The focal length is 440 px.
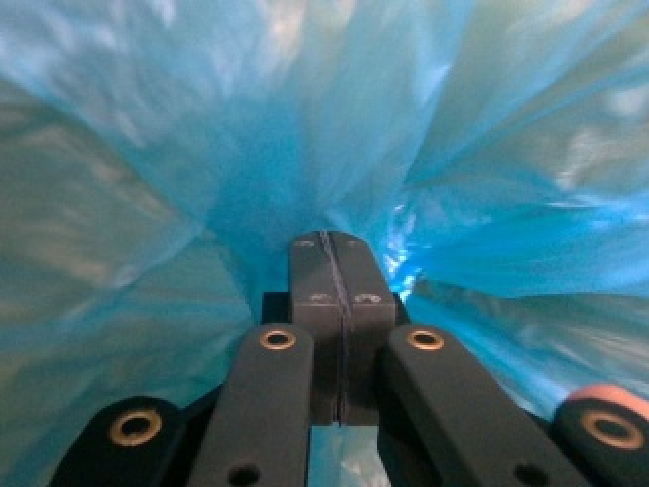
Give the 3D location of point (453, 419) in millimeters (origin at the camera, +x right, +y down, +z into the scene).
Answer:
(16, 22, 56)

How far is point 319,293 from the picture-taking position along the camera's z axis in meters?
0.086

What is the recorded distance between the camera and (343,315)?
0.082 m

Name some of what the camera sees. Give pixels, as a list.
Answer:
- blue bag (165,130)

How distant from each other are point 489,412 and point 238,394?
0.033 metres

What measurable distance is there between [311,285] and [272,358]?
0.077 feet

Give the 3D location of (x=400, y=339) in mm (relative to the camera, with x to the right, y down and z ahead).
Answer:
(12, 16, 74)

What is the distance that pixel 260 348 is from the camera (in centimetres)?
7.0

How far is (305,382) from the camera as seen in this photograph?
6.3cm

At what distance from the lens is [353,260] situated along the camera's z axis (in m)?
0.103

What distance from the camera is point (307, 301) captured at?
0.083m

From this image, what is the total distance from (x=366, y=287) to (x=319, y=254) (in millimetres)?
24

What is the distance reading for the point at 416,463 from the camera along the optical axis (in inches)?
2.59

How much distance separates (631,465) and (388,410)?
34mm

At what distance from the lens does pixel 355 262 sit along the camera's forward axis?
102 millimetres
